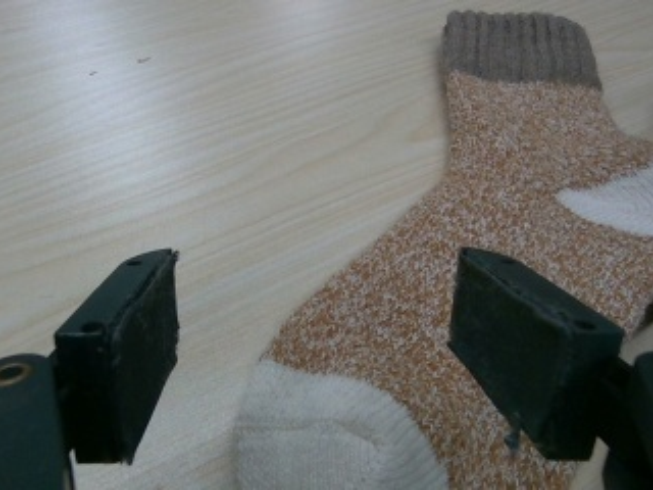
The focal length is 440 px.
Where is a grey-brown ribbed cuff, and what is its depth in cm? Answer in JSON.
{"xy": [503, 45], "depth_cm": 26.6}
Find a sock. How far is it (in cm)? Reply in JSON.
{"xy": [370, 415], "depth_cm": 12.7}
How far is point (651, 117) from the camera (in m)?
0.25
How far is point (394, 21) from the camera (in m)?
0.32
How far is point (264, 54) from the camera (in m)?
0.29
